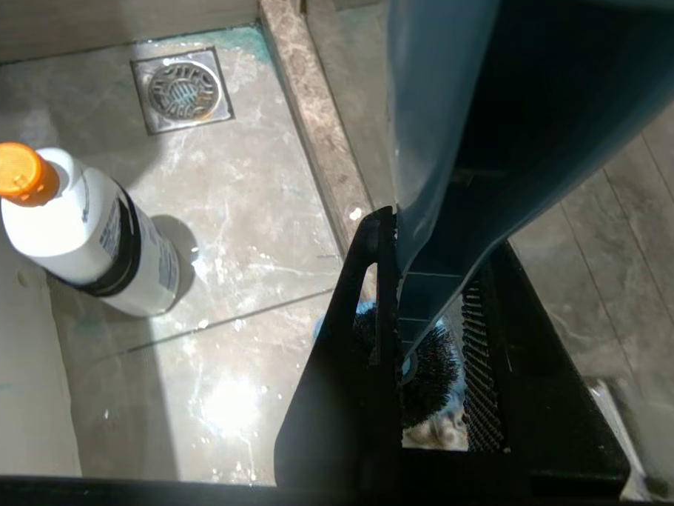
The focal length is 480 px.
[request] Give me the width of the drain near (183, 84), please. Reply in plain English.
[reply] roughly 2.8 inches
